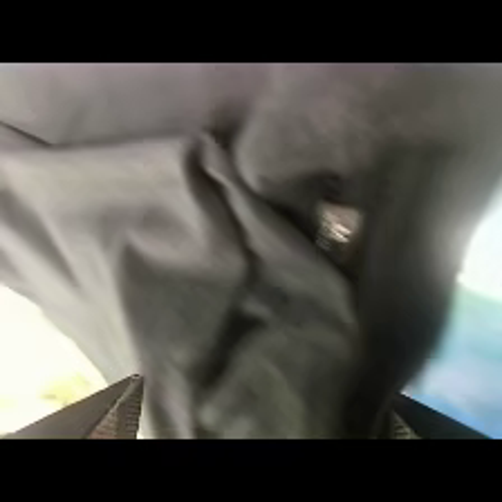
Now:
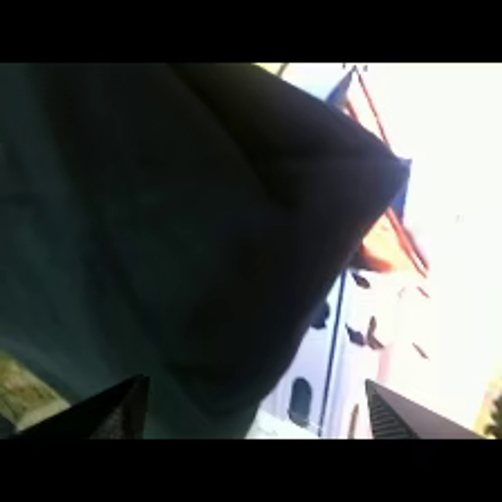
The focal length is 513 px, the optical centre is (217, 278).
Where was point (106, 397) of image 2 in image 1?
on the gripper
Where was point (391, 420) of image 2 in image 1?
on the gripper
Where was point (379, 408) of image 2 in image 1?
on the gripper
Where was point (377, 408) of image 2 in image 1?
on the gripper
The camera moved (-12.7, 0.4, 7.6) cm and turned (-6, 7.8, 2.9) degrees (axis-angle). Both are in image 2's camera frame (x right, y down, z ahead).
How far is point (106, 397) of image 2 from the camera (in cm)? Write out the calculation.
Same point in image 1: it moves with the camera, so can't triangulate
Depth ≈ 14.0 cm
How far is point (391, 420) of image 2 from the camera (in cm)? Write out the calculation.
Same point in image 1: it moves with the camera, so can't triangulate
Depth ≈ 14.0 cm
